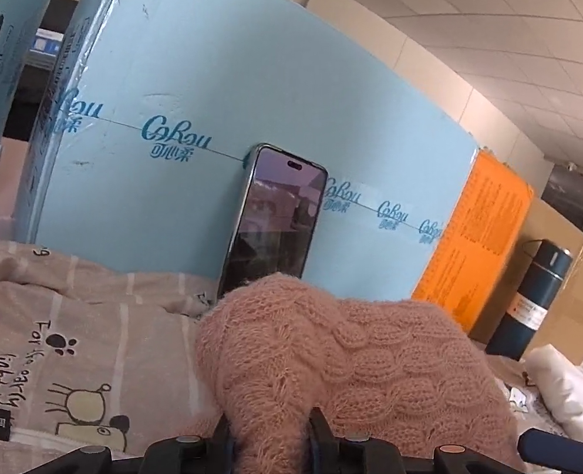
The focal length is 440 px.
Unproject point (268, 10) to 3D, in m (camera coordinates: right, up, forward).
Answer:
(-0.016, 0.176, 0.306)

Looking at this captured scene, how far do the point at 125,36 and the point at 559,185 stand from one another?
6.893m

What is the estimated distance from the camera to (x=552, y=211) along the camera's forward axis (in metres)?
0.690

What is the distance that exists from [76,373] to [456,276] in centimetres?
57.9

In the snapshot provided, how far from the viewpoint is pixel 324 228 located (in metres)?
0.421

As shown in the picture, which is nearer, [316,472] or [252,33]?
[316,472]

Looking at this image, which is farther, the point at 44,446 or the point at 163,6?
the point at 163,6

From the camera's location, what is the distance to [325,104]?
14.54 inches

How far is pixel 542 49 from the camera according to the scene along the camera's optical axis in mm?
2991

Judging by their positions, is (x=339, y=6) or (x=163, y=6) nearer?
(x=163, y=6)

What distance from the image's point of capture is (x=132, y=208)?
30.6 centimetres

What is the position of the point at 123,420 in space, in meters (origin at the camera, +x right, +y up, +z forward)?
(-0.086, -0.091, 0.197)

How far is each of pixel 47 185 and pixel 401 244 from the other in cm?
38.2

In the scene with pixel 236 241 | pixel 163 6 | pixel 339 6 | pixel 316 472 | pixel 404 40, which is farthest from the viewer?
pixel 404 40

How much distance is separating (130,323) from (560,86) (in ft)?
14.419

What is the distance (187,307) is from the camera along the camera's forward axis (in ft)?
1.073

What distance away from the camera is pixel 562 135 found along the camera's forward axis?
459.5 centimetres

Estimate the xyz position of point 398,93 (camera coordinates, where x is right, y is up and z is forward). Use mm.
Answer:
(106, 146, 415)

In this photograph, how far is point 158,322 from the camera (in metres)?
0.279

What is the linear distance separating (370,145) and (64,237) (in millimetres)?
286

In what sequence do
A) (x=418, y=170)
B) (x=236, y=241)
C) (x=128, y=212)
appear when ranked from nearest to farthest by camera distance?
(x=128, y=212) < (x=236, y=241) < (x=418, y=170)

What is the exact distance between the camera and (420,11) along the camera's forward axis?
3.588 metres

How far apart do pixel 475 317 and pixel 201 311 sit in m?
0.530
